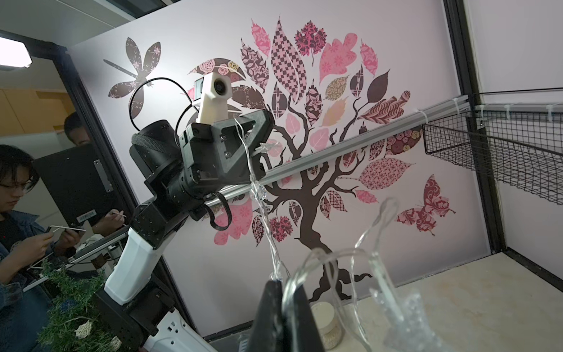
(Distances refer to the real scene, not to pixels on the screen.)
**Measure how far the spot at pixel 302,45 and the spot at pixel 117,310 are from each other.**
68.6 cm

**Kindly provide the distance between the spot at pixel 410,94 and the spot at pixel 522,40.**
24.0 cm

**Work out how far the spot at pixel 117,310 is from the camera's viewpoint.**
46.0 cm

